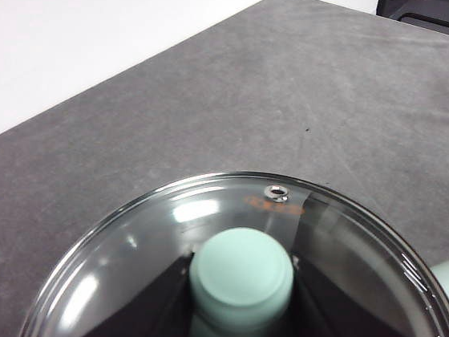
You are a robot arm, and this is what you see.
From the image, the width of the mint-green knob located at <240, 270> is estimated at 2.9 cm.
